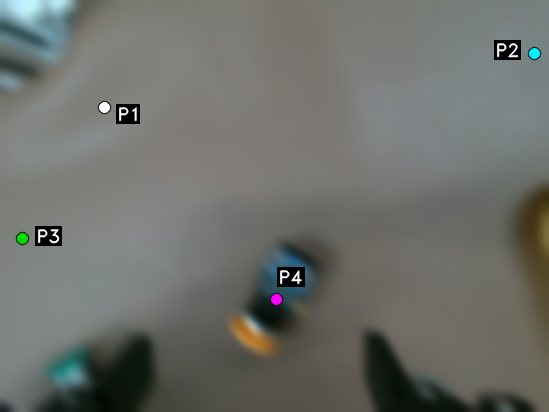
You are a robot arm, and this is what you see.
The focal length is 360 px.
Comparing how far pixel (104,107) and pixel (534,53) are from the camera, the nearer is pixel (534,53).
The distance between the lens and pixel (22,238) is fourteen inches.
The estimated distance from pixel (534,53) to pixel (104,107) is thirteen inches.
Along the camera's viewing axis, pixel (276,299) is eleven inches out.
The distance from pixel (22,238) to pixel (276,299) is ten inches.
